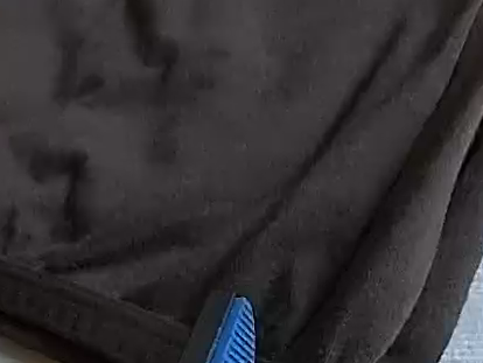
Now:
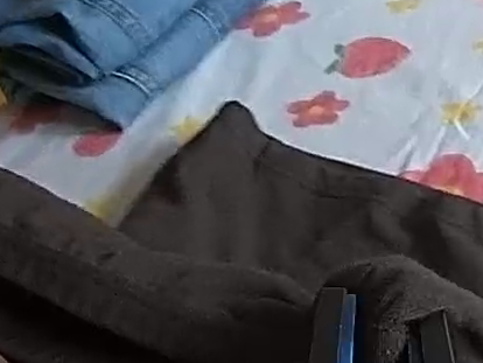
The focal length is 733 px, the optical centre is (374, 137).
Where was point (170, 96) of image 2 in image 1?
out of view
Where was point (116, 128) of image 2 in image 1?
out of view
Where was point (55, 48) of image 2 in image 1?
out of view
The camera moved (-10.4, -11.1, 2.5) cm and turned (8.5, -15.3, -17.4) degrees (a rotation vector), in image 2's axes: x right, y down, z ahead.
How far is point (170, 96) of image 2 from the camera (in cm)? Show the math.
Same point in image 1: out of view, so can't triangulate
Depth ≈ 45.1 cm
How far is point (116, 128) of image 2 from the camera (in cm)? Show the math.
Same point in image 1: out of view, so can't triangulate
Depth ≈ 43.2 cm
